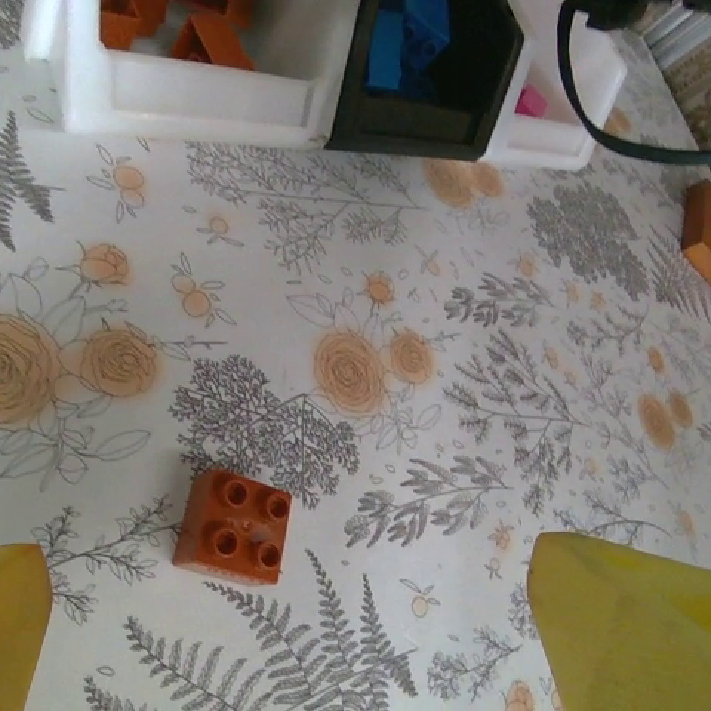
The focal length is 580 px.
Which way should I jog the tool to line it up with the studs-up brown-orange lego located at (231, 539), left or right?
Should be left.
How far into the scene is the studs-up brown-orange lego located at (231, 539), counting from the camera (inches)?
Depth: 7.3 in.
